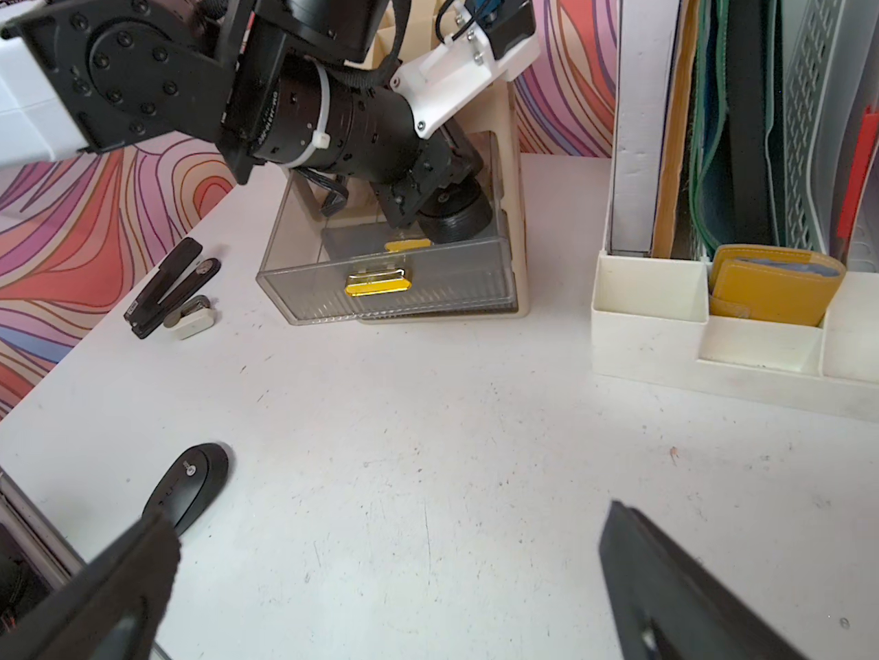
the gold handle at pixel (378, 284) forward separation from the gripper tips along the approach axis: 233mm
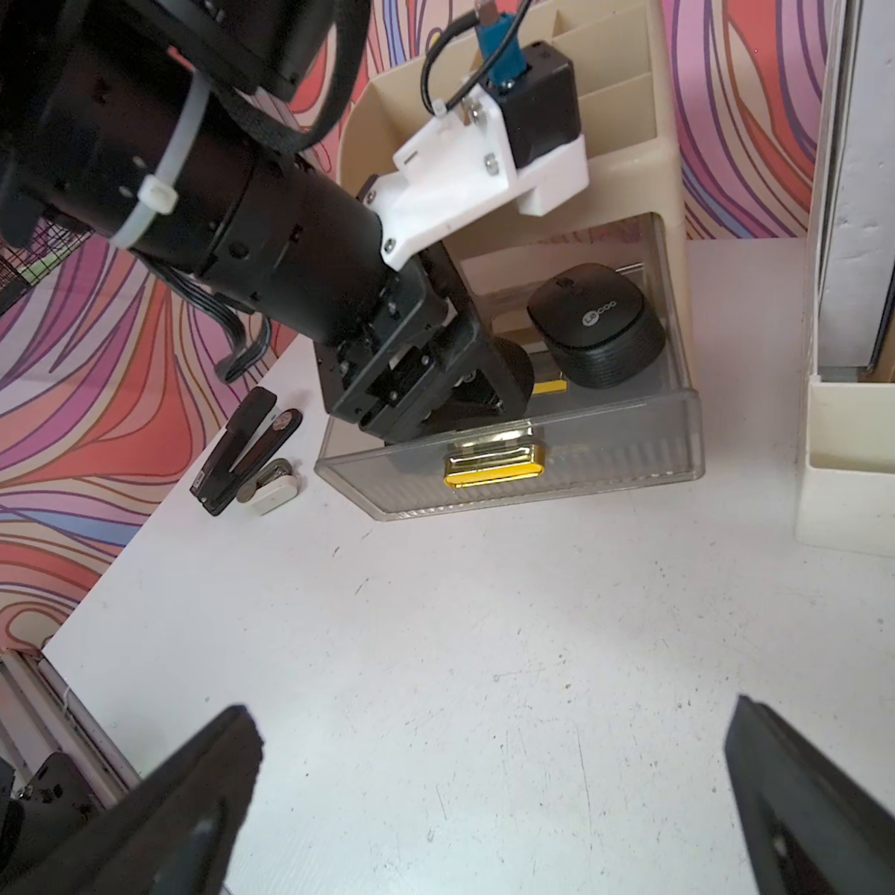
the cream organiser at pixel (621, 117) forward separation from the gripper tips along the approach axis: 262mm
